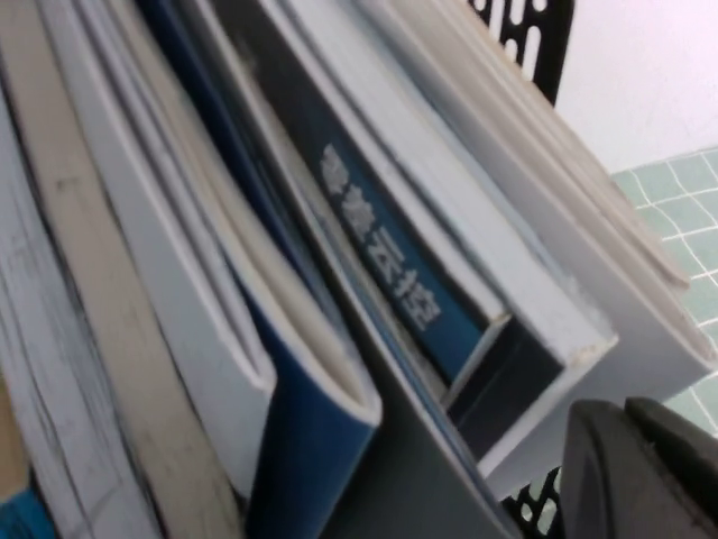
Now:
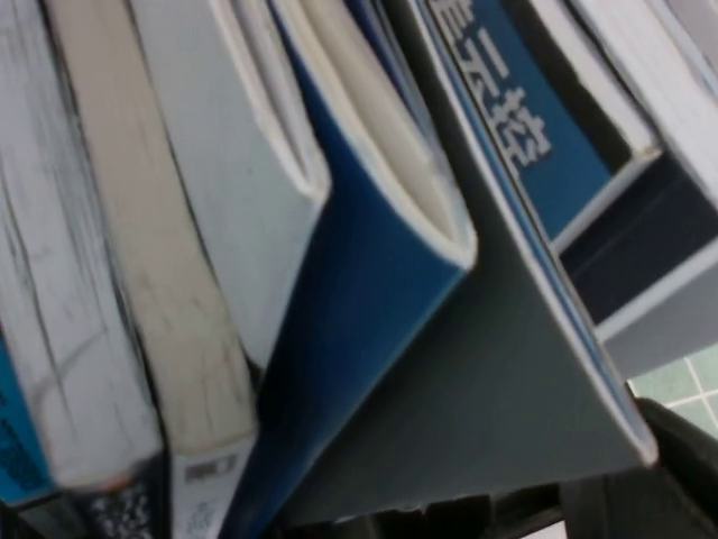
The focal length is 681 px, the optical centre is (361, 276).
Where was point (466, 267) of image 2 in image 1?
[375, 424]
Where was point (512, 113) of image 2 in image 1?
[412, 286]
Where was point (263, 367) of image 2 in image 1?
[247, 497]
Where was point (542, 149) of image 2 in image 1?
[435, 312]
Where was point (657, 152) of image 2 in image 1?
[508, 317]
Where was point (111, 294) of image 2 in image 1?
[122, 454]
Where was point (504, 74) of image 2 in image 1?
[401, 259]
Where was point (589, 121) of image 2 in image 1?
[460, 297]
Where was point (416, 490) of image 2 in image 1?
out of view
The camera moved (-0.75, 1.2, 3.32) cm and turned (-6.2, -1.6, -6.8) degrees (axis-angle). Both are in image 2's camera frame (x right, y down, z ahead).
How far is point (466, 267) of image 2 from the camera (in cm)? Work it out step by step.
In image 1: (375, 424)
Lens distortion: small
Corrected for the turn = (375, 424) rotated by (6.2, 1.6, 6.8) degrees = (381, 350)
Shift in x = 381 - 466 = -85 px
Pixels from centre = 381 - 361 = 20 px
Depth = (focal length * move right - pixels from centre * move ahead) / shift = (681 * (-0.75) - 20 * 3.32) / (-85) = (-510.75 - 66.4) / (-85) = -577.15 / (-85) = 6.8 cm
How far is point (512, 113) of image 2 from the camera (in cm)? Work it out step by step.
In image 1: (412, 286)
Lens distortion: small
Corrected for the turn = (412, 286) rotated by (6.2, 1.6, 6.8) degrees = (434, 219)
Shift in y = 219 - 113 = 106 px
Pixels from centre = 219 - 276 = -57 px
Depth = (focal length * move down - pixels from centre * move ahead) / shift = (681 * 1.2 - (-57) * 3.32) / 106 = (817.2 - (-189.24)) / 106 = 1006.44 / 106 = 9.5 cm
